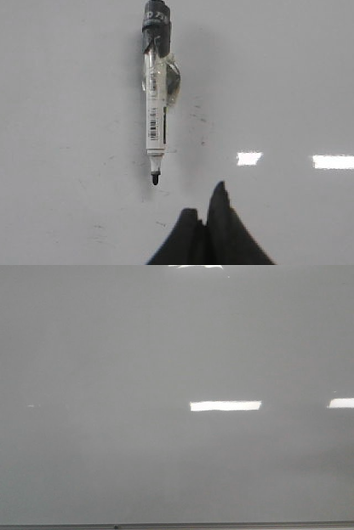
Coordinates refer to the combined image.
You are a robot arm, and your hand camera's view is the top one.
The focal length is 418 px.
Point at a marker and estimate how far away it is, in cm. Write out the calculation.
Location: (156, 102)
Edge pixels: (160, 0), (163, 156)
Apparent size = √((163 - 160)² + (156 - 0)²) = 156 px
Physical size ≈ 11.5 cm
Depth = focal length × physical size / apparent size = 418 × 11.5 / 156 = 30.8 cm
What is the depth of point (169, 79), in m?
0.315
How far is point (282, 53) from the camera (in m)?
0.330
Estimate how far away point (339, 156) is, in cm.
31.9
